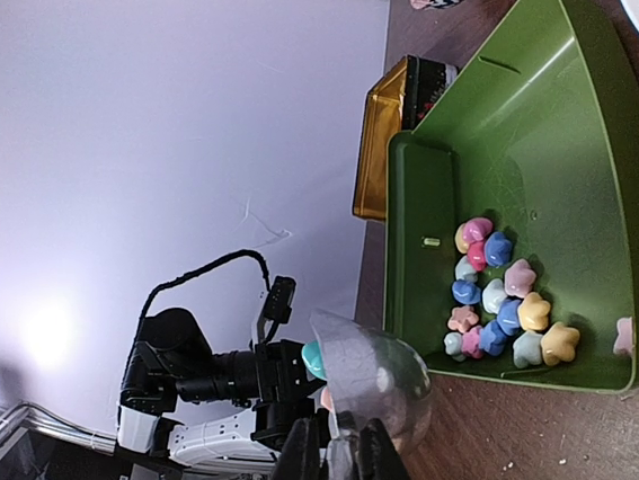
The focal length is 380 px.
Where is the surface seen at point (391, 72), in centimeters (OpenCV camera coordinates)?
(8.0, -18.6, 39.3)

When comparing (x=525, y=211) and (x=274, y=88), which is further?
(x=274, y=88)

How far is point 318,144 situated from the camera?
68.1 cm

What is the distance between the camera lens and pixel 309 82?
2.186ft

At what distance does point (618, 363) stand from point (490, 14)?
11.48 inches

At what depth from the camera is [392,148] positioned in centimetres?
31.2

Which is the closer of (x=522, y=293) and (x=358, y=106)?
(x=522, y=293)

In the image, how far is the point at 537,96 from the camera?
21.1 centimetres

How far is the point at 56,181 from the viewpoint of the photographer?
63.2 cm

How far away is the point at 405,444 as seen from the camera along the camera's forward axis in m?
0.106

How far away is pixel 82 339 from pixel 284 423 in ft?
1.610

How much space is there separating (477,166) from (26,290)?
33.42 inches

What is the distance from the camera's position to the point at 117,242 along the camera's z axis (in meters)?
0.660

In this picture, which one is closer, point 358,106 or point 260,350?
point 260,350

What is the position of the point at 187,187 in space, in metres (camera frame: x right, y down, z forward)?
(-0.240, -0.094, 0.664)

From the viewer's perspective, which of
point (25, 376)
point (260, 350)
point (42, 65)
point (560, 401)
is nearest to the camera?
point (560, 401)

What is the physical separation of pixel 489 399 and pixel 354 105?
574 millimetres

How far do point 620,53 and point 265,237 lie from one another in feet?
2.028

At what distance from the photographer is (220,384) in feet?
1.312

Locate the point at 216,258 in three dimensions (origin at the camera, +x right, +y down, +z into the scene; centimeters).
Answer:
(-18.8, 3.4, 68.5)

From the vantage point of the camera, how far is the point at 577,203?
174mm

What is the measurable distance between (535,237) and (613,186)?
0.067m

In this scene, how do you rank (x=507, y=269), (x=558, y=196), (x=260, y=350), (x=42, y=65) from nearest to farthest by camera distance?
(x=558, y=196) < (x=507, y=269) < (x=260, y=350) < (x=42, y=65)
